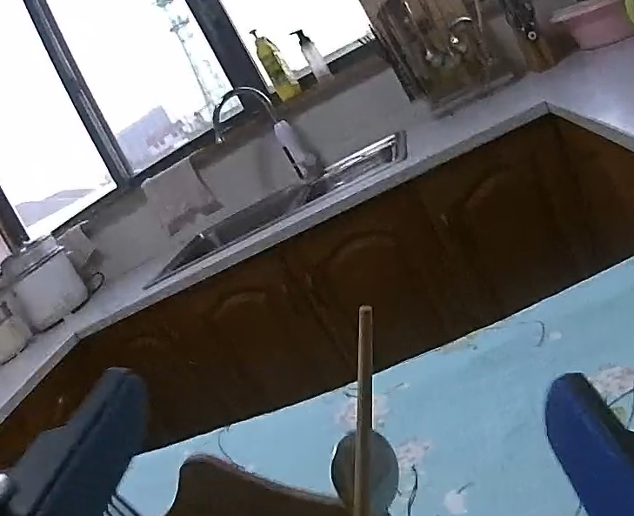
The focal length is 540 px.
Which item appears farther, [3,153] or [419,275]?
[3,153]

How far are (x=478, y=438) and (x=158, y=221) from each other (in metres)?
1.662

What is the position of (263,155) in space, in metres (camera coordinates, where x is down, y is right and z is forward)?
(-0.340, -0.180, 1.752)

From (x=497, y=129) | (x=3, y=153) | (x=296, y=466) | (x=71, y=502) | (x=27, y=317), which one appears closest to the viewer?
(x=71, y=502)

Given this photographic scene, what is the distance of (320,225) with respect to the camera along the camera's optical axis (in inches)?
47.04

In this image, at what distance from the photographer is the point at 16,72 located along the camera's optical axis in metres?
1.854

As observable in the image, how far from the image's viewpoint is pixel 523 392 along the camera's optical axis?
389 millimetres

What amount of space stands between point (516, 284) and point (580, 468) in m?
1.144

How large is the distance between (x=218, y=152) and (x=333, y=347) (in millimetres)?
836

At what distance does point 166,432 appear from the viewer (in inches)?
58.39

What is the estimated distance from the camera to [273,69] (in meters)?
1.600

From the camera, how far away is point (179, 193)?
1807 mm

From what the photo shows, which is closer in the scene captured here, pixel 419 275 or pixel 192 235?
pixel 419 275

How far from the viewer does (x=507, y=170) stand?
108.1cm

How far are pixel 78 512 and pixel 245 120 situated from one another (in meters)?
1.732

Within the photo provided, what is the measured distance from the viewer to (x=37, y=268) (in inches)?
63.35

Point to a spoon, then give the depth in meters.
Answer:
(381, 474), 0.183 meters

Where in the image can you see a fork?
[121,515]

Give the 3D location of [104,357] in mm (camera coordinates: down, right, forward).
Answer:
(288, -606, 1429)
